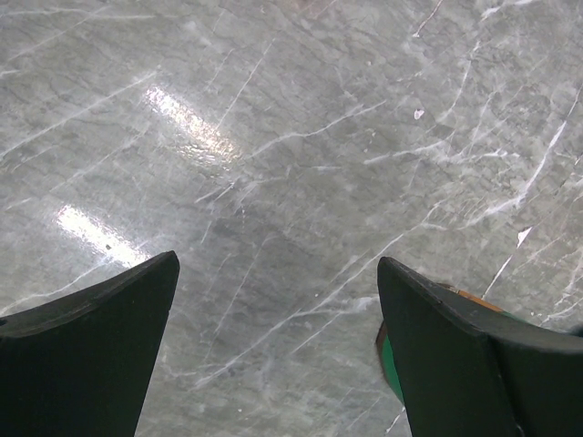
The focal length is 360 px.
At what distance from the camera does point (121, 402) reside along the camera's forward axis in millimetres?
102

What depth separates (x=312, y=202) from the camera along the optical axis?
0.311 metres

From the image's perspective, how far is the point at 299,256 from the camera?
315 mm

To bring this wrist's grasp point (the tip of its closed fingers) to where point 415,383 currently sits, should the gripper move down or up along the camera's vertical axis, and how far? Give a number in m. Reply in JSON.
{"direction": "down", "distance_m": 0.031}

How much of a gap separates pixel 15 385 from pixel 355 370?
0.325m

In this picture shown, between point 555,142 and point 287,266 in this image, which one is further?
point 555,142

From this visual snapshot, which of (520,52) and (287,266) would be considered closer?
(287,266)

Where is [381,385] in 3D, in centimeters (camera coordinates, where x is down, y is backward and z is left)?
(16.5, -35.4, -9.1)

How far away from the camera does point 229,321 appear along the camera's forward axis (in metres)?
0.308

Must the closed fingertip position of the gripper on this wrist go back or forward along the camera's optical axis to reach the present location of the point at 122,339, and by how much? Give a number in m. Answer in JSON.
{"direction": "back", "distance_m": 0.047}

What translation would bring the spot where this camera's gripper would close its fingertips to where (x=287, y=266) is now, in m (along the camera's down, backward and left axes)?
(0.022, -0.164, -0.003)

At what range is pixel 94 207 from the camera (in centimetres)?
27.1

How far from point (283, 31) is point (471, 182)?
22.4 cm

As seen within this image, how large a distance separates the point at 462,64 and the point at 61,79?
33.5cm

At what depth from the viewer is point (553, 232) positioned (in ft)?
1.245

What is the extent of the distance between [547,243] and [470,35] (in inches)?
9.10

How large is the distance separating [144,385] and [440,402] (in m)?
0.092

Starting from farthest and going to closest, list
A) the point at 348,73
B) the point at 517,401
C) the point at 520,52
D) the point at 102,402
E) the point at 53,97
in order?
1. the point at 520,52
2. the point at 348,73
3. the point at 53,97
4. the point at 102,402
5. the point at 517,401

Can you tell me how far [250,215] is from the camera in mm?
300

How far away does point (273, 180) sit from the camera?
0.301 m

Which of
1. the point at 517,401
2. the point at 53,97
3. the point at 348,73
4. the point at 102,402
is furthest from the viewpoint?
the point at 348,73

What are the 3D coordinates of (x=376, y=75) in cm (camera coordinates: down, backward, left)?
(-12.7, -30.9, -7.5)

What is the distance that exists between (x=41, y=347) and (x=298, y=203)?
0.816 ft

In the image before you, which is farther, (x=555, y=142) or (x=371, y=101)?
(x=555, y=142)

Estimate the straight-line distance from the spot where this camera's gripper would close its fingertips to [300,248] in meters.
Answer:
0.166

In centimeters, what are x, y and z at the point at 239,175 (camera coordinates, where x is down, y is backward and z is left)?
(-3.7, -29.3, 4.2)

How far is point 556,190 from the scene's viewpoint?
37.3 centimetres
